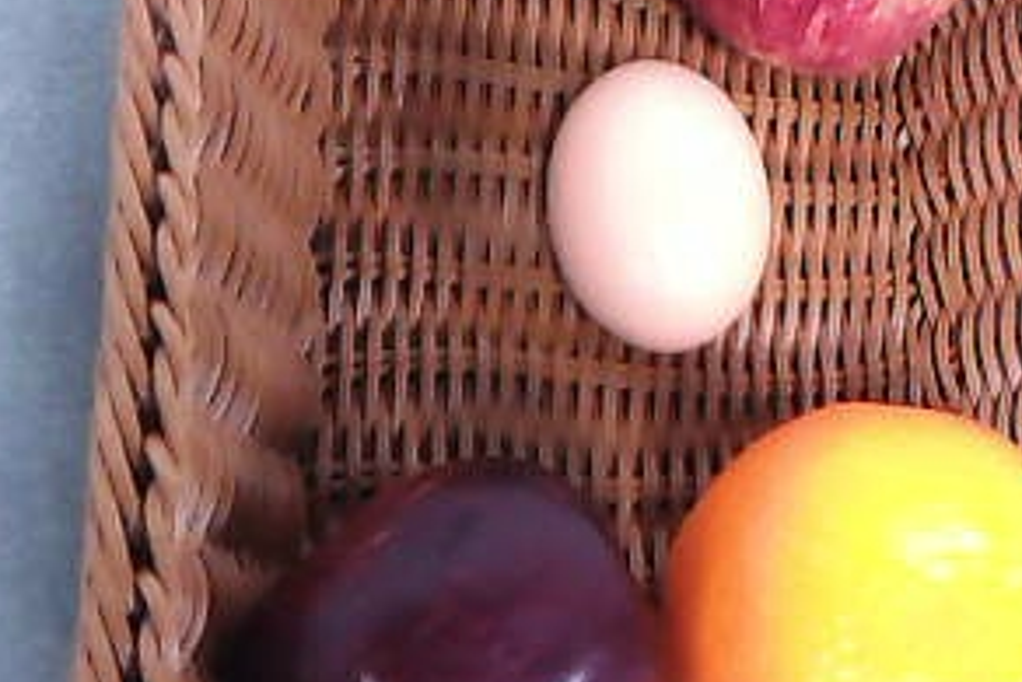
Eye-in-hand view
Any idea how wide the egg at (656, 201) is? 4.2 centimeters
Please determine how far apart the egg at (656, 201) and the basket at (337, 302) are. 6.6 centimeters
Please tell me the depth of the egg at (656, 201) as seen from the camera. 29.5 centimeters
